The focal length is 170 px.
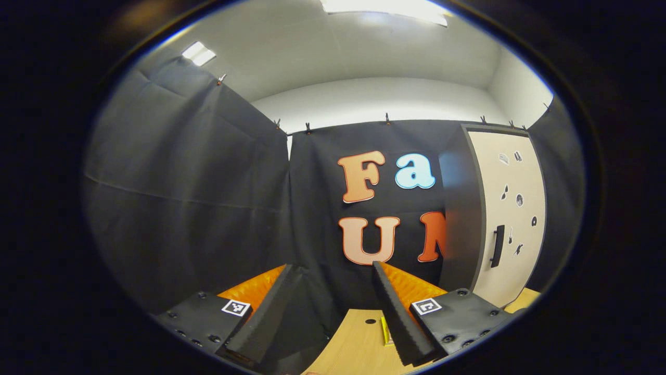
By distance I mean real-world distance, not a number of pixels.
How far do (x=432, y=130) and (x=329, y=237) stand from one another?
1.070 m

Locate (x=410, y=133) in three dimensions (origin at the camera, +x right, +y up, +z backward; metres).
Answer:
(0.535, 0.438, -0.985)

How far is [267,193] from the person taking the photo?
84.0 centimetres

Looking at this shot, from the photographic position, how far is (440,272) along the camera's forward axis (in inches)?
27.15

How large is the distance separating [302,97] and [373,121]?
1298mm

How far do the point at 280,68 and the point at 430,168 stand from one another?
2306 millimetres

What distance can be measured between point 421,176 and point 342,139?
1.978 ft

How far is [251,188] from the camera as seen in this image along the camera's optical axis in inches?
28.60

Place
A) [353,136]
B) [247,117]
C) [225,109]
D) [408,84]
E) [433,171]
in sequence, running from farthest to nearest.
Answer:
[408,84]
[353,136]
[433,171]
[247,117]
[225,109]

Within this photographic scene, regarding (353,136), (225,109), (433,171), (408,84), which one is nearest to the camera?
(225,109)

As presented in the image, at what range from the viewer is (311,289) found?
884 mm

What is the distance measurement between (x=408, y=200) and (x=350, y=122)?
784 mm

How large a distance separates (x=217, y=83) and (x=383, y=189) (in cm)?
110.4

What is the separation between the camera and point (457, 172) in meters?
0.517

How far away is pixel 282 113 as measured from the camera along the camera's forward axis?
195.2 centimetres

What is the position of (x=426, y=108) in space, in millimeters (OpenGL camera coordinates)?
(1004, 979, -1349)

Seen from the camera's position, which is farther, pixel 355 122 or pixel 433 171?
pixel 355 122

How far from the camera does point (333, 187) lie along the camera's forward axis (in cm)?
102.8

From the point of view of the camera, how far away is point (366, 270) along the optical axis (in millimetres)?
852

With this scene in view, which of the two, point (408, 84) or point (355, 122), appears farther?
point (408, 84)

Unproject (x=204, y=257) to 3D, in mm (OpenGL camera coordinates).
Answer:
(-440, -265, -401)

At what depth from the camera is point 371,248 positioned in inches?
34.14

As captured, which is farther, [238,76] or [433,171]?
[238,76]
